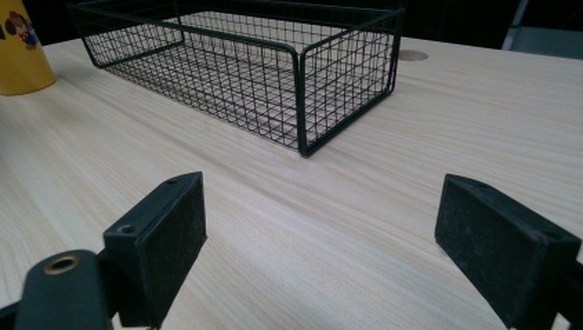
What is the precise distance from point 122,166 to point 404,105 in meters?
0.249

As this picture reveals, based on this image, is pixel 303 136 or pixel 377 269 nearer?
pixel 377 269

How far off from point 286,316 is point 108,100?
313 mm

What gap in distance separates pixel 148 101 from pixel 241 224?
0.218 m

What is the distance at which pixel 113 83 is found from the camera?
0.369 metres

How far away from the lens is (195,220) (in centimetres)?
8.2

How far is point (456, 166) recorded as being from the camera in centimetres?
20.7

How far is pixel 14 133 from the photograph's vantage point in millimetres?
276

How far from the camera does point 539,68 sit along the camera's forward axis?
0.342m

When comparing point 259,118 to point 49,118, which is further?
point 49,118

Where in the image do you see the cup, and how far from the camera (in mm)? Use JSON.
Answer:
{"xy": [18, 47], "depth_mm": 338}

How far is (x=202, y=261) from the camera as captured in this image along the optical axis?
0.506ft

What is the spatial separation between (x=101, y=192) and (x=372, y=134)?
0.670ft

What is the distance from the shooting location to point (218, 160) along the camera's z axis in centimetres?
22.6

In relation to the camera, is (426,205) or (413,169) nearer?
(426,205)

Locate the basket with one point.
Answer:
[275,76]

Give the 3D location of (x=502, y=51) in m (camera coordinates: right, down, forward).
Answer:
(0.280, -0.151, 0.397)

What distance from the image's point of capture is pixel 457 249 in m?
0.082

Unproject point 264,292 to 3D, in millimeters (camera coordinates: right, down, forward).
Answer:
(-12, 59, 140)
